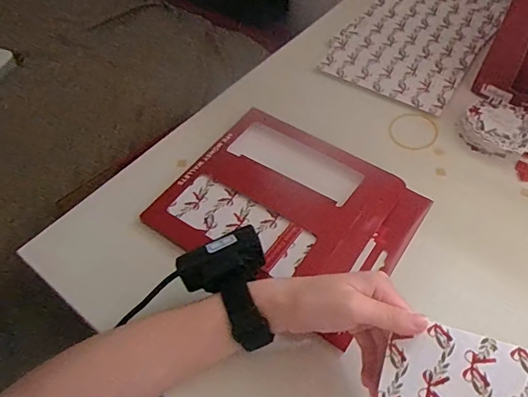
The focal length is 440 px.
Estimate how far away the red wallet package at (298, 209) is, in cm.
44.7
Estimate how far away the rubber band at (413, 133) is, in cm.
52.5
